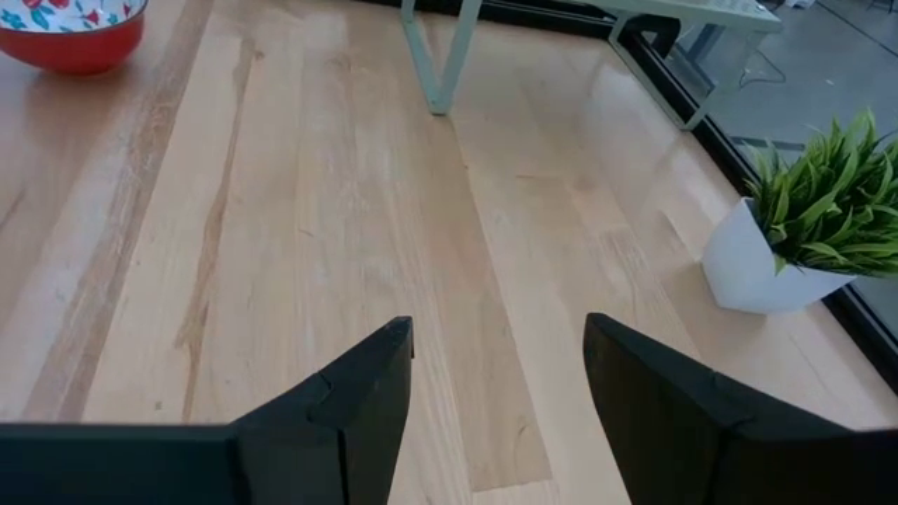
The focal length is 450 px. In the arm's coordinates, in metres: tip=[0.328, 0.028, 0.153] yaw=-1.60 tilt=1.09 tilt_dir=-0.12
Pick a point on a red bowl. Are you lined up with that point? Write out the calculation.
Red bowl: pixel (73, 37)
Going straight down, the gripper lands at: (415, 499)
Offset right in the image: about -0.266 m
Offset up in the image: about 0.267 m
Image right, in the arm's axes = (cos(yaw), sin(yaw)) = (cos(-1.60), sin(-1.60)) = (-0.029, -1.000)
Image up, in the arm's axes = (-sin(yaw), cos(yaw)) = (1.000, -0.029)
Move = offset right * image right + offset up * image up = -0.266 * (-0.029, -1.000) + 0.267 * (1.000, -0.029) = (0.275, 0.258) m
New position = tip + move = (0.328, 0.028) + (0.275, 0.258) = (0.603, 0.286) m
Length of the move = sqrt(0.275^2 + 0.258^2) = 0.377 m
Lined up (within 0.02 m)? 0.377 >= 0.02, so no
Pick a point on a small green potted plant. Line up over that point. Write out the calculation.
Small green potted plant: pixel (806, 236)
Going straight down, the gripper lands at: (415, 499)
Offset right in the image: about 0.233 m
Offset up in the image: about 0.140 m
Image right, in the arm's axes = (cos(yaw), sin(yaw)) = (cos(-1.60), sin(-1.60)) = (-0.029, -1.000)
Image up, in the arm's axes = (-sin(yaw), cos(yaw)) = (1.000, -0.029)
Move = offset right * image right + offset up * image up = 0.233 * (-0.029, -1.000) + 0.140 * (1.000, -0.029) = (0.133, -0.237) m
New position = tip + move = (0.328, 0.028) + (0.133, -0.237) = (0.461, -0.209) m
Length of the move = sqrt(0.133^2 + (-0.237)^2) = 0.272 m
Lined up before the move (within 0.02 m)? 0.272 >= 0.02, so no
